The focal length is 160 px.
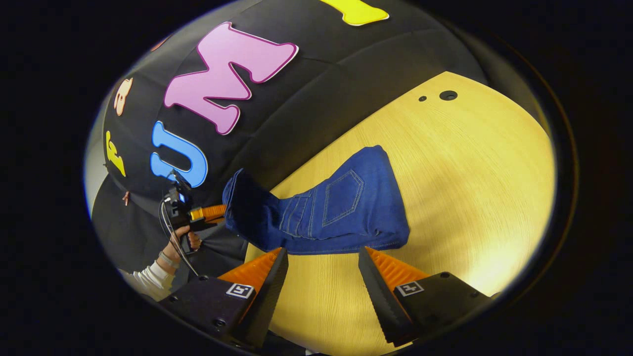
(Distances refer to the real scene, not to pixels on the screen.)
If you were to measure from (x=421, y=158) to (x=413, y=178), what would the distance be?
2.04 inches

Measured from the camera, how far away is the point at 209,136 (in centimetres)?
42.6

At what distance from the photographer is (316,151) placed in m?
0.573

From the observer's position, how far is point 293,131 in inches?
18.94

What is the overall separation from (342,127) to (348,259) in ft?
1.440

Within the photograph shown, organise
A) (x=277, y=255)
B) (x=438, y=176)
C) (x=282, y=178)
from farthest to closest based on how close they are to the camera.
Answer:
(x=282, y=178)
(x=438, y=176)
(x=277, y=255)

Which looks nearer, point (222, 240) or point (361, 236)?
point (361, 236)

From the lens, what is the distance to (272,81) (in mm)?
323

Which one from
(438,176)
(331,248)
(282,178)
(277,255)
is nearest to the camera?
(277,255)

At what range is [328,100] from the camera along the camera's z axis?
399 mm

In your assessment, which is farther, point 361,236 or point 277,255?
point 361,236

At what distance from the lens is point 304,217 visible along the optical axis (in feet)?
1.356

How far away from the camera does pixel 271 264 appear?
0.106 metres

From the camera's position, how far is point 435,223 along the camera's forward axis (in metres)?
0.190

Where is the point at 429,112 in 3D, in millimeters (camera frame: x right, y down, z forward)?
(271, -189, 278)

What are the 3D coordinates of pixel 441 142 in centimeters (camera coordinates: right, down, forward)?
(24.6, -8.9, 23.3)

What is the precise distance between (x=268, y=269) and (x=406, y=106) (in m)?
0.494

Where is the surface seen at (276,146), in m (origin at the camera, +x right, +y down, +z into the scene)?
(-0.140, -0.140, 0.522)

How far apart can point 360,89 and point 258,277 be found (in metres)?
0.497

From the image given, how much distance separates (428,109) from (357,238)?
38.5 cm

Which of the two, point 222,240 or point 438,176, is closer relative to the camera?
point 438,176

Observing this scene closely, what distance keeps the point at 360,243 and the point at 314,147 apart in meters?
0.403

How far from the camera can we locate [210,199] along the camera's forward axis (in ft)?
2.258
